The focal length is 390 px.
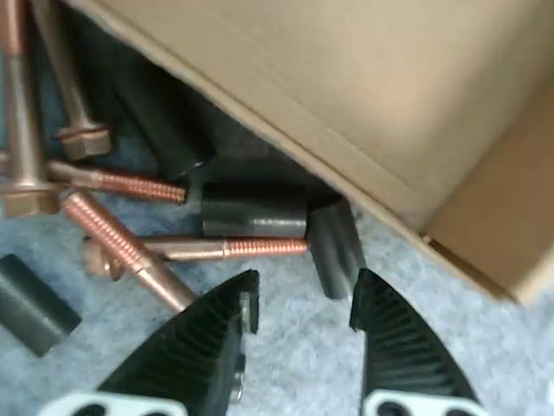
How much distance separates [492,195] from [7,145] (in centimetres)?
14.9

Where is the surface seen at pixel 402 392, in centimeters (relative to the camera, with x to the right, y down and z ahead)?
(2.3, 3.7, 7.9)

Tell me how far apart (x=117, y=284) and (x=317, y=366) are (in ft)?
0.275

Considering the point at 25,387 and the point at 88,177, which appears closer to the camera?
the point at 88,177

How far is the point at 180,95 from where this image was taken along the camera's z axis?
12.2 cm

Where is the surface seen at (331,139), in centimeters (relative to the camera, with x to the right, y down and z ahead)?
(1.5, -2.3, 13.4)

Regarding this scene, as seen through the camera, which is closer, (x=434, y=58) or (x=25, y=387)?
(x=434, y=58)

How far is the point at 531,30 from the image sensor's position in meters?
0.131

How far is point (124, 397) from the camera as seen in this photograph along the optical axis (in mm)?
74

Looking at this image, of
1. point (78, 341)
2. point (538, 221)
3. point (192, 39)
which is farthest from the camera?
point (78, 341)

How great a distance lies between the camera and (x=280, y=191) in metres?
0.130

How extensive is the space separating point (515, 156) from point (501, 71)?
1.25 inches

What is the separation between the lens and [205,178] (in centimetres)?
13.8

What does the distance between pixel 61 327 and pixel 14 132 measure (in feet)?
0.215

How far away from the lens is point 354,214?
0.474 feet

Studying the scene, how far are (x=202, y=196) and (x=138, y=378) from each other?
61mm

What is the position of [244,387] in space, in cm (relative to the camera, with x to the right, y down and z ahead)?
(-1.7, 7.2, 15.8)

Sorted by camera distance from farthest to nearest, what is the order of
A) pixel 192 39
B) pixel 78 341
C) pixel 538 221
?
pixel 78 341, pixel 192 39, pixel 538 221

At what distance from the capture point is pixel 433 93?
0.134 metres

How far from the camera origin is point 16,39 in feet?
0.376

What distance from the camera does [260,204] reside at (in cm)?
12.8

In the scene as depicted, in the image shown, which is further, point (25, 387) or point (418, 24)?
point (25, 387)

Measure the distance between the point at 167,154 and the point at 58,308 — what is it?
68 mm
